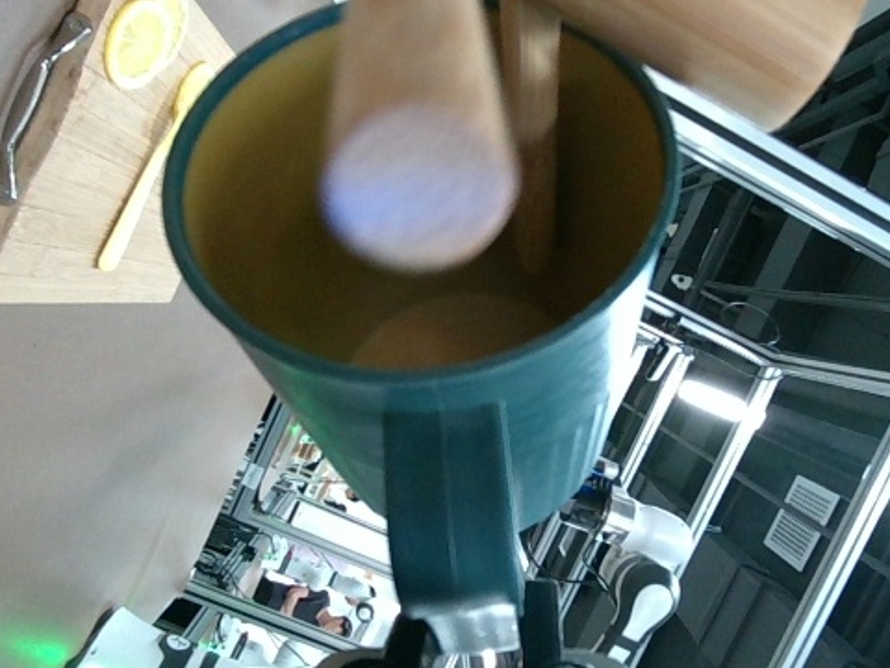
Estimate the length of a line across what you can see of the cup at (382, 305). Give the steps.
Actual size ~ 7.2 cm
Opposite edges: (173, 249), (626, 372)
Size in the image = sqrt((626 - 173)**2 + (372 - 249)**2) = 469 px
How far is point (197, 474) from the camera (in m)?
1.337
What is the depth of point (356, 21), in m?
0.089
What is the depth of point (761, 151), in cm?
63.4
